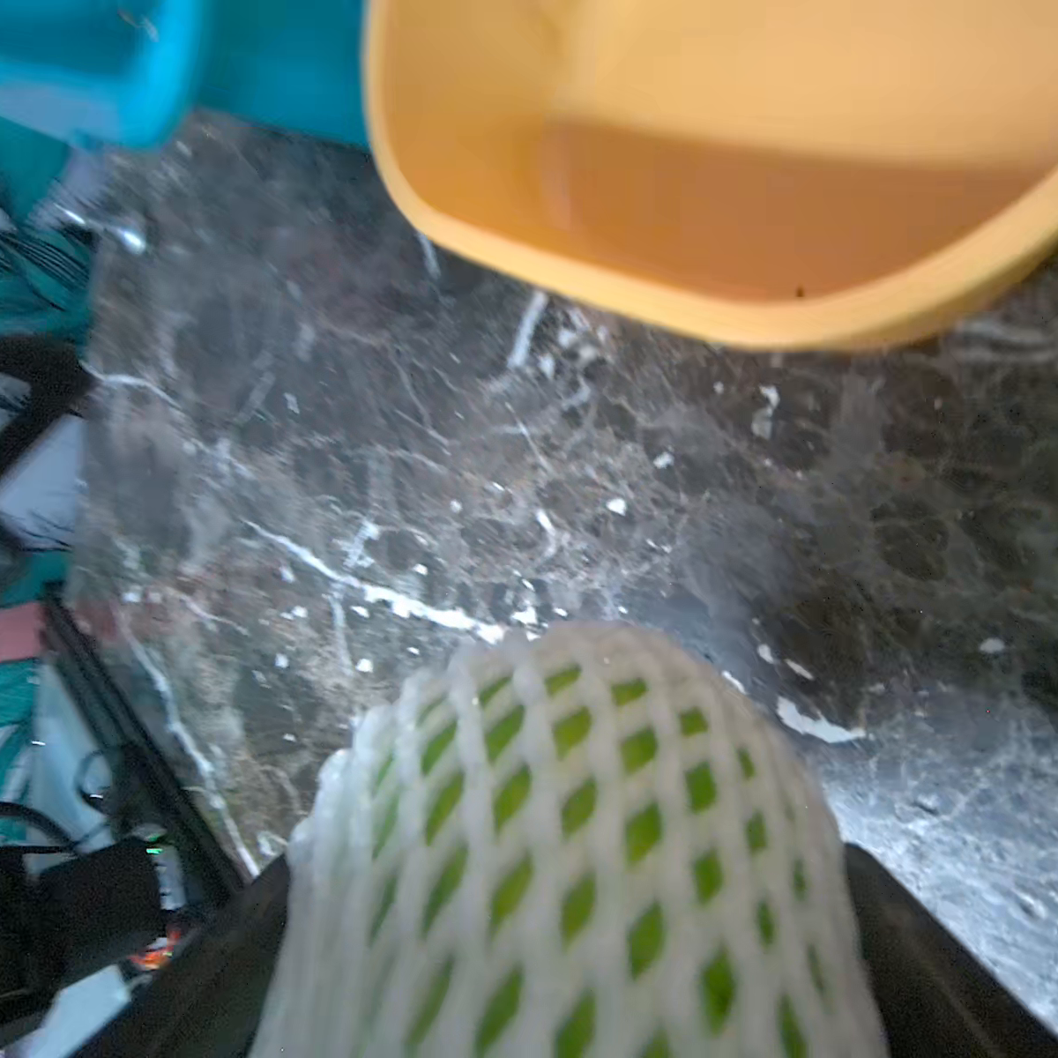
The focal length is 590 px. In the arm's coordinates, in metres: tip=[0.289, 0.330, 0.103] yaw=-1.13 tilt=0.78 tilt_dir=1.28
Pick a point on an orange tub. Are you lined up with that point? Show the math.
Orange tub: at (765, 174)
Spot straight below the gripper: (748, 748)
Error right in the image ≈ 0.009 m
Error up in the image ≈ 0.141 m
Image right, in the arm's axes = (cos(yaw), sin(yaw)) = (cos(-1.13), sin(-1.13)) = (0.427, -0.904)
Image up, in the arm's axes = (-sin(yaw), cos(yaw)) = (0.904, 0.427)
Move = error right * image right + error up * image up = 0.009 * (0.427, -0.904) + 0.141 * (0.904, 0.427) = (0.131, 0.052) m
Target = tip + move = (0.289, 0.330) + (0.131, 0.052) = (0.420, 0.382) m
Distance to move = sqrt(0.131^2 + 0.052^2) = 0.141 m
Lined up (within 0.02 m)? 0.141 >= 0.02, so no
